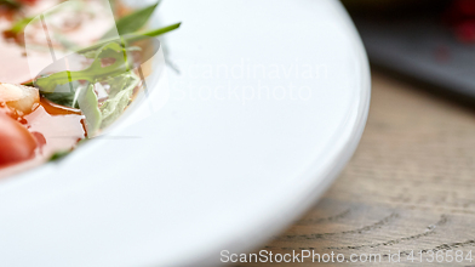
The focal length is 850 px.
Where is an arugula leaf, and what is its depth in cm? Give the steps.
Location: (97, 64)
Endpoints: (40, 90), (179, 23)
Size in the image = √((179 − 40)² + (90 − 23)²) = 154 px
True size ≈ 4.3 cm
Distance = focal length × true size ÷ size in the image = 850 × 4.3 ÷ 154 = 23.7 cm
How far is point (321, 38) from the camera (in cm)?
25.2
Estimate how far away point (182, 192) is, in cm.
19.5
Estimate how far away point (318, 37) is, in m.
0.25
